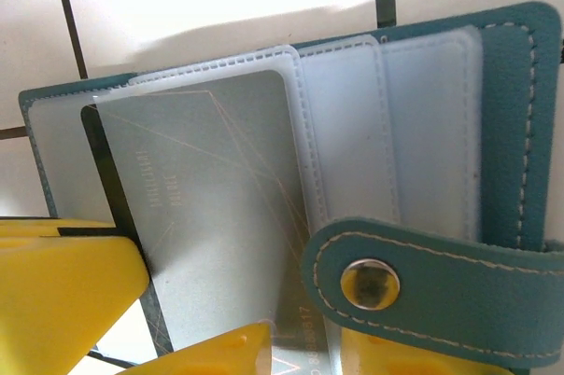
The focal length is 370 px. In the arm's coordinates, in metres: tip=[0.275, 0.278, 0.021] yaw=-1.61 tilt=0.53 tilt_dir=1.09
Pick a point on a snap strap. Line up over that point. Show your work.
Snap strap: at (448, 275)
Where the gripper would land: (307, 339)
Offset right in the image ≈ 0.034 m
Offset up in the image ≈ 0.031 m
Image right, in the arm's axes = (cos(yaw), sin(yaw)) = (cos(-1.61), sin(-1.61)) = (-0.039, -0.999)
Image up, in the arm's axes = (-sin(yaw), cos(yaw)) = (0.999, -0.039)
Move = offset right × image right + offset up × image up = 0.034 × (-0.039, -0.999) + 0.031 × (0.999, -0.039) = (0.030, -0.035) m
Goal = tip + move = (0.275, 0.278) + (0.030, -0.035) = (0.305, 0.243) m
Length of the move = √(0.030² + (-0.035)²) = 0.046 m
Already lined up (within 0.02 m)? 0.046 ≥ 0.02, so no
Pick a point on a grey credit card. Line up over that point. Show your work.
Grey credit card: at (214, 191)
Where the gripper would land: (307, 339)
Offset right in the image ≈ -0.022 m
Offset up in the image ≈ 0.038 m
Image right, in the arm's axes = (cos(yaw), sin(yaw)) = (cos(-1.61), sin(-1.61)) = (-0.039, -0.999)
Image up, in the arm's axes = (-sin(yaw), cos(yaw)) = (0.999, -0.039)
Move = offset right × image right + offset up × image up = -0.022 × (-0.039, -0.999) + 0.038 × (0.999, -0.039) = (0.039, 0.020) m
Goal = tip + move = (0.275, 0.278) + (0.039, 0.020) = (0.314, 0.298) m
Length of the move = √(0.039² + 0.020²) = 0.044 m
Already lined up (within 0.02 m)? 0.044 ≥ 0.02, so no
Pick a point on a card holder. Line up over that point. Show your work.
Card holder: at (508, 118)
Where the gripper would land: (307, 339)
Offset right in the image ≈ 0.040 m
Offset up in the image ≈ 0.055 m
Image right, in the arm's axes = (cos(yaw), sin(yaw)) = (cos(-1.61), sin(-1.61)) = (-0.039, -0.999)
Image up, in the arm's axes = (-sin(yaw), cos(yaw)) = (0.999, -0.039)
Move = offset right × image right + offset up × image up = 0.040 × (-0.039, -0.999) + 0.055 × (0.999, -0.039) = (0.053, -0.042) m
Goal = tip + move = (0.275, 0.278) + (0.053, -0.042) = (0.328, 0.236) m
Length of the move = √(0.053² + (-0.042)²) = 0.068 m
Already lined up (within 0.02 m)? 0.068 ≥ 0.02, so no
